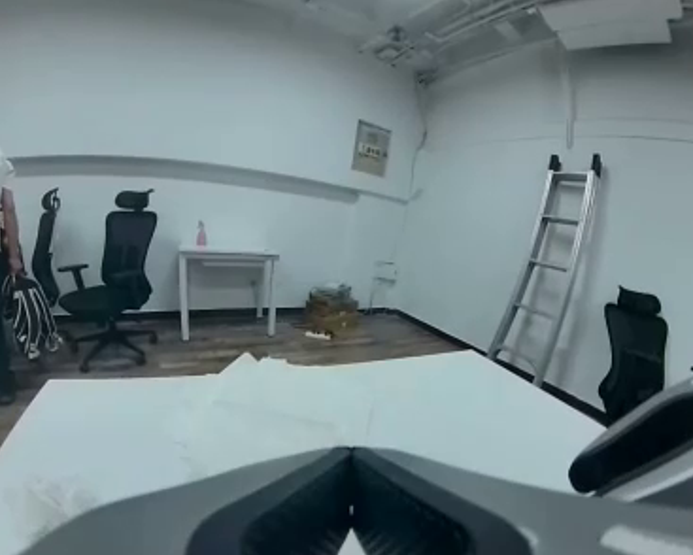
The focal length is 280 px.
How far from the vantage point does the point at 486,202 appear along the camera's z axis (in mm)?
2320

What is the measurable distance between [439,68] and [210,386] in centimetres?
345.9

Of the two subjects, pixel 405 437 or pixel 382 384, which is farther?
pixel 382 384

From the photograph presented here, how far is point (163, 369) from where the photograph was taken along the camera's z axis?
1505mm

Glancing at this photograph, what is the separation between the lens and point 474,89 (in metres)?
2.398

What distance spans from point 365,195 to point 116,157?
2.203m

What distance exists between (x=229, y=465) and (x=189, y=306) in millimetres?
2444

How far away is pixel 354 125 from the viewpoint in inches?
102.66

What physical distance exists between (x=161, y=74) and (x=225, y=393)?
253.8 cm

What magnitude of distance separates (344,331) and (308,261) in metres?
0.757

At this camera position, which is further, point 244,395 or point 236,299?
point 236,299

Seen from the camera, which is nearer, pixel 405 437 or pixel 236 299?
pixel 405 437

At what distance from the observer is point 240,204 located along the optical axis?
7.684 ft

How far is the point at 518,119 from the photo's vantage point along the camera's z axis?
6.771 ft

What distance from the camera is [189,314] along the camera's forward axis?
2326mm

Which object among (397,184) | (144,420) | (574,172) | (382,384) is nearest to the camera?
(144,420)

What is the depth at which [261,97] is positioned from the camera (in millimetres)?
2157

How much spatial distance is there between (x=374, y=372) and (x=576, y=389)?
2.006 m

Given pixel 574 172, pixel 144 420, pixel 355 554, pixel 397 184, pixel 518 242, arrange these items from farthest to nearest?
1. pixel 397 184
2. pixel 518 242
3. pixel 574 172
4. pixel 144 420
5. pixel 355 554

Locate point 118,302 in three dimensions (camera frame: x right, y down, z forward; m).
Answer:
(-1.387, 0.119, 1.460)

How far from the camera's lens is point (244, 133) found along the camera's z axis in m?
2.169

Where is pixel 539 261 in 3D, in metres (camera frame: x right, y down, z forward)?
(1.339, -0.141, 1.788)

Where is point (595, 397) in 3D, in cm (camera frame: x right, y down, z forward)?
(170.9, 76.3, 146.9)
